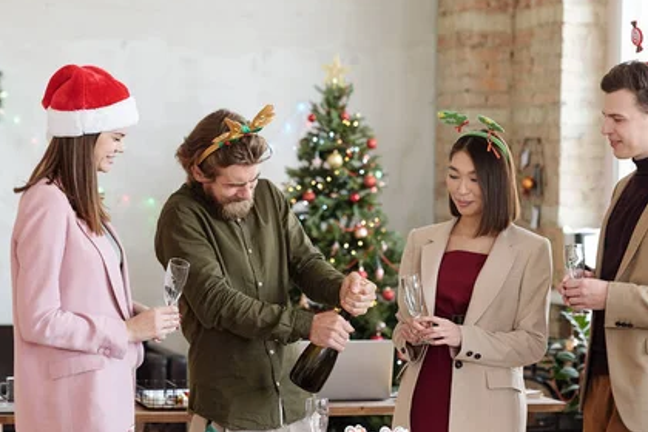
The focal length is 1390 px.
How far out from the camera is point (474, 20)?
839 cm

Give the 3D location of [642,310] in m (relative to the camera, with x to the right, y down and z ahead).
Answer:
(0.84, 0.25, 3.63)

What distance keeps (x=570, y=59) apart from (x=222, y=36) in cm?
209

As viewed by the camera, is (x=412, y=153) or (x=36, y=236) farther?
(x=412, y=153)

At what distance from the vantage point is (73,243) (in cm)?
325

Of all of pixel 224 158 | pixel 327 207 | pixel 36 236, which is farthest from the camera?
pixel 327 207

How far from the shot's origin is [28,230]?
320 centimetres

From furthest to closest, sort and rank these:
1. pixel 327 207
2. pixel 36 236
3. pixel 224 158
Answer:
pixel 327 207
pixel 224 158
pixel 36 236

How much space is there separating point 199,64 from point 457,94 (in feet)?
5.18

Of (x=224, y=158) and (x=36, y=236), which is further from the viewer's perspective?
(x=224, y=158)

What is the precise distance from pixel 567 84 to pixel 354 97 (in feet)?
4.88

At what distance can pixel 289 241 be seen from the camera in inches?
157

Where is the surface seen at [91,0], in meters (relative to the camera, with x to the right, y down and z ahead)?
(-1.35, -1.25, 8.07)

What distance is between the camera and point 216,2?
830 centimetres

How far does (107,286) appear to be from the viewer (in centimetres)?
331

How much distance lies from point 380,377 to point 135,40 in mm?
4041

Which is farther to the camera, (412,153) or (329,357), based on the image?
(412,153)

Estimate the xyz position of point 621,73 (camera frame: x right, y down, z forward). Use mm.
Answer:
(811, -389, 3779)

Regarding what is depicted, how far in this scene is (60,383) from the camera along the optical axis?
323 centimetres

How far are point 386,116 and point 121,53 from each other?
67.0 inches

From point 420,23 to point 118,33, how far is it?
191 cm

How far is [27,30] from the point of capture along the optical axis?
7.95 metres

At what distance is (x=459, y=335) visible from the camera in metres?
3.78
